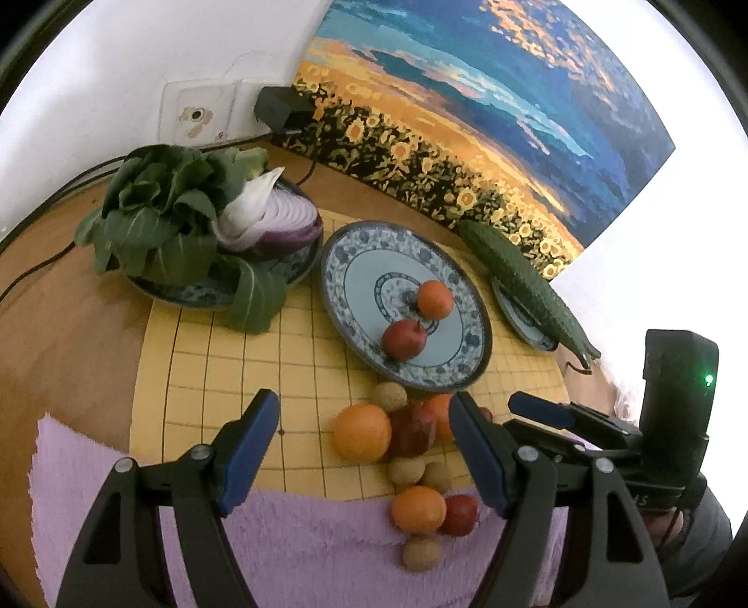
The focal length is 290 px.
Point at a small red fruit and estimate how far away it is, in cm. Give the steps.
Location: (405, 339)
Edges: (387, 356), (420, 323)
Size in the image = sqrt((420 - 387)^2 + (356 - 323)^2) = 47 px
True size: about 3.3 cm
Distance from the camera = focal length * true size / size in the image = 290 * 3.3 / 47 = 20.4 cm
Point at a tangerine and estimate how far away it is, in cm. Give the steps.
Location: (435, 300)
Edges: (435, 280), (435, 321)
Size in the image = 321 - 280 = 41 px
True size: about 3.5 cm
Distance from the camera = focal length * true size / size in the image = 290 * 3.5 / 41 = 24.8 cm
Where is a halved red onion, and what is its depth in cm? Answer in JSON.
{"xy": [285, 220], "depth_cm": 17.2}
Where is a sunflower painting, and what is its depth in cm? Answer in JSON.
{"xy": [468, 117], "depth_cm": 26.2}
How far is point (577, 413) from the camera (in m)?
0.17
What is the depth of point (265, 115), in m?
0.26
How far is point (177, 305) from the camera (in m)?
0.14
